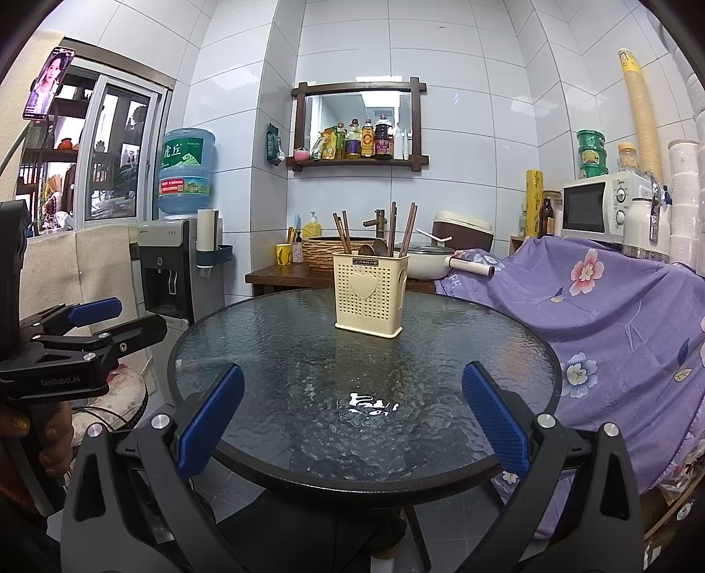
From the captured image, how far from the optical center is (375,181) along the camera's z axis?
4.601 ft

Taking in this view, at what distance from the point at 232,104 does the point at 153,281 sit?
932 millimetres

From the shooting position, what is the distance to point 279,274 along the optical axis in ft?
3.804

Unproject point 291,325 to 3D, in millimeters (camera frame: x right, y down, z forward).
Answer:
(-134, 89, 584)

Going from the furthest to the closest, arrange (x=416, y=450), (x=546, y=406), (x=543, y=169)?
(x=543, y=169) > (x=546, y=406) > (x=416, y=450)

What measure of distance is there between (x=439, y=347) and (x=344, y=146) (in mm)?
1215

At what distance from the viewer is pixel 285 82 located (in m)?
1.219

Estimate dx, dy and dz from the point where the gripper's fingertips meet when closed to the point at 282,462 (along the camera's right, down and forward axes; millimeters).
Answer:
(-68, 134, 83)

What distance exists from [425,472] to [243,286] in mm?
1177

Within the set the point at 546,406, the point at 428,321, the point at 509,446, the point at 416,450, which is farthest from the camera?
the point at 428,321

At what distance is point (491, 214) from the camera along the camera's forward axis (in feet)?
4.359

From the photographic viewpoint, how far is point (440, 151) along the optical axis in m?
1.303

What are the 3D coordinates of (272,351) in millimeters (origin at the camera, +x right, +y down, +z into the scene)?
(-138, 117, 450)

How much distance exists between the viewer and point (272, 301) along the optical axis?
0.749m

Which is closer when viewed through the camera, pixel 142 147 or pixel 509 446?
pixel 509 446

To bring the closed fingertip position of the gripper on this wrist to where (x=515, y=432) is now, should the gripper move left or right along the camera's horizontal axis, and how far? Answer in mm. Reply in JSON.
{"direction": "right", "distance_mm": 52}

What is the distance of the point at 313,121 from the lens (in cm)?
138.4

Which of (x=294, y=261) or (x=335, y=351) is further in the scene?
(x=294, y=261)

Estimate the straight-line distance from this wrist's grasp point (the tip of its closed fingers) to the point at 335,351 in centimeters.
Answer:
34.4

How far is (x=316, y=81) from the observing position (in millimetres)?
1312

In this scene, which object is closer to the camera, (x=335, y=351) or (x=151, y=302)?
(x=335, y=351)

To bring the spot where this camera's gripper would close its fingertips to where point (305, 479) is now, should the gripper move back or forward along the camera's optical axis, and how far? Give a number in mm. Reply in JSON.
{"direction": "forward", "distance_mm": 62}

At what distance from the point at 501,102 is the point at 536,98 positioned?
243mm

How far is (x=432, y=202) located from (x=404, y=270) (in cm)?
101.8

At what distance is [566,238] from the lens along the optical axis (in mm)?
843

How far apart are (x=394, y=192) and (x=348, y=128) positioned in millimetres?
442

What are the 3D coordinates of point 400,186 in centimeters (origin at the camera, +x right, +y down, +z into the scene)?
(26.3, -52.9, 138.6)
